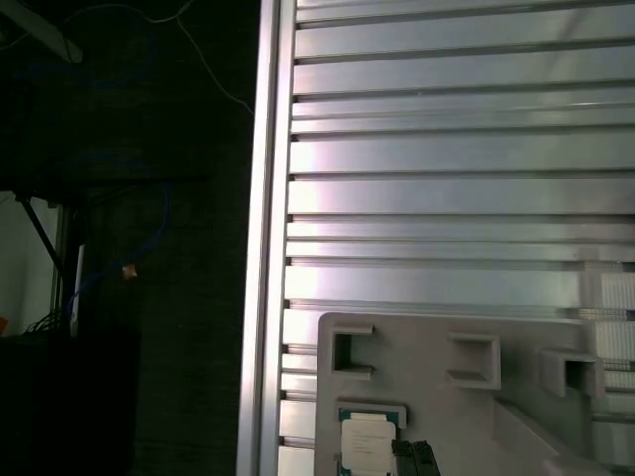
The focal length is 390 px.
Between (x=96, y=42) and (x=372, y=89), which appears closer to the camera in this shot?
(x=372, y=89)

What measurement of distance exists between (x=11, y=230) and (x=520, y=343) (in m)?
1.365

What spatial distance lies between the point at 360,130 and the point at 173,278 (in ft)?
3.306

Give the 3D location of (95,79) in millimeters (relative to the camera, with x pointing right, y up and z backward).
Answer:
(-766, 562, -1336)

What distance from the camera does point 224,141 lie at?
124.8 cm

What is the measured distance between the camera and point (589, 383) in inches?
11.43

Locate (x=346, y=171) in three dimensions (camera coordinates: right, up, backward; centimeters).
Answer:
(2.6, 6.6, -35.9)

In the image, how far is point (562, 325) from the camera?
12.76 inches

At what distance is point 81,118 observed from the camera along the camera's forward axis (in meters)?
1.322

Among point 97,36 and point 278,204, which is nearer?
point 278,204

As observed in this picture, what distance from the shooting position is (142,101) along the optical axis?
1.301m

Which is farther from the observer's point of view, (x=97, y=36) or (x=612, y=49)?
(x=97, y=36)

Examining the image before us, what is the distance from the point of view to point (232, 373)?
1157 millimetres

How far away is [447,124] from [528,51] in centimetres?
9.9

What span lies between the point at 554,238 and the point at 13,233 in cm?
137.4

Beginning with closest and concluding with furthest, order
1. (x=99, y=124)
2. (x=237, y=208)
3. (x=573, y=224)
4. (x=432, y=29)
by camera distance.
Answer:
(x=573, y=224) → (x=432, y=29) → (x=237, y=208) → (x=99, y=124)

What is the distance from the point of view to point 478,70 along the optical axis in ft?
1.158

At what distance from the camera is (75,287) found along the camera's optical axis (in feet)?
4.055

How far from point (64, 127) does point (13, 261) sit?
48.7 cm

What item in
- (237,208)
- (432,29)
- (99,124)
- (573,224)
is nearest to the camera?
(573,224)

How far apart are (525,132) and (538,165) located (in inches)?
1.23

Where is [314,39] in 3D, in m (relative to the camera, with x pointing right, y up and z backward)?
(-0.004, 0.195, -0.374)

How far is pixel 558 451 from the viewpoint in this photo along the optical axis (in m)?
0.201
